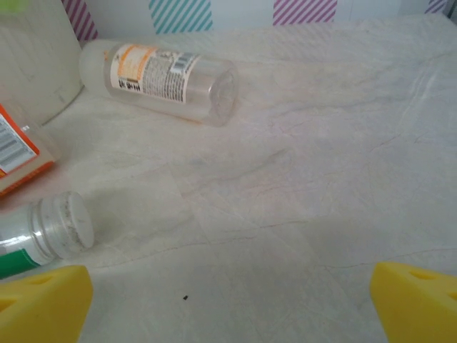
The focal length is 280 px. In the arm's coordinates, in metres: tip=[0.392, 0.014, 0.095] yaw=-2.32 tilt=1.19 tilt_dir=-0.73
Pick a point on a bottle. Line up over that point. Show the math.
Bottle: at (184, 85)
Spot straight below the gripper: (238, 334)
Gap right in the image ≈ -0.036 m
Gap up in the image ≈ 0.173 m
Image right, in the arm's axes = (cos(yaw), sin(yaw)) = (cos(-2.32), sin(-2.32)) = (-0.681, -0.732)
Image up, in the arm's axes = (-sin(yaw), cos(yaw)) = (0.732, -0.681)
Move = gap right × image right + gap up × image up = -0.036 × (-0.681, -0.732) + 0.173 × (0.732, -0.681) = (0.151, -0.091) m
Goal = tip + move = (0.392, 0.014) + (0.151, -0.091) = (0.543, -0.077) m
Distance to move = √(0.151² + (-0.091)²) = 0.176 m
Lined up before the move (within 0.02 m)? 0.176 ≥ 0.02, so no
